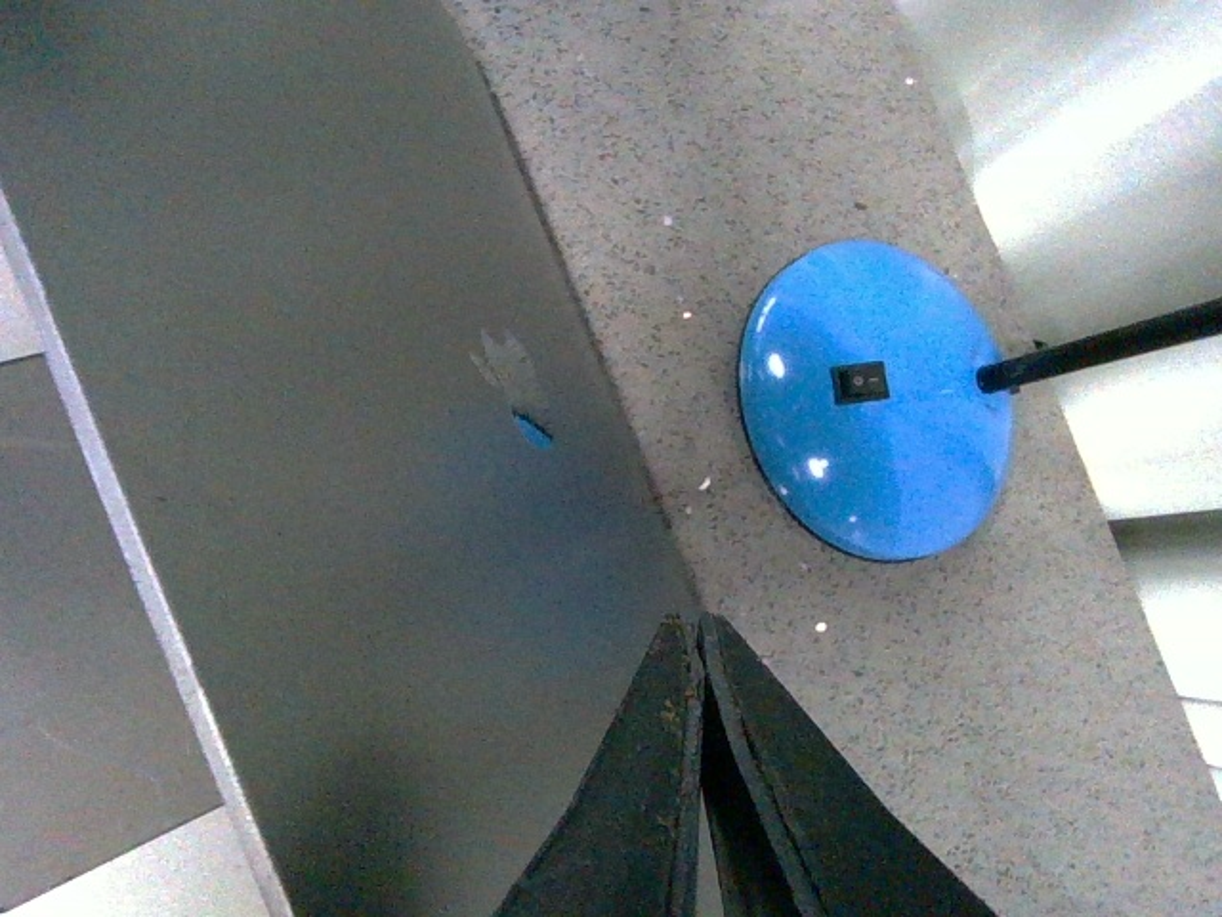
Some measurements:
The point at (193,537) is 0.106m above the work surface.
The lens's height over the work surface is 0.252m.
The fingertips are 0.160m off the work surface.
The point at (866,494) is 0.017m above the work surface.
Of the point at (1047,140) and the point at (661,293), the point at (661,293) is lower.
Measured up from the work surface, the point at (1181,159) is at 0.085m.
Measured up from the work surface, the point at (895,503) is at 0.017m.
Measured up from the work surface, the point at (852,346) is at 0.023m.
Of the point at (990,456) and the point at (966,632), the point at (990,456) is higher.
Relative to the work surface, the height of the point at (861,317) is 0.023m.
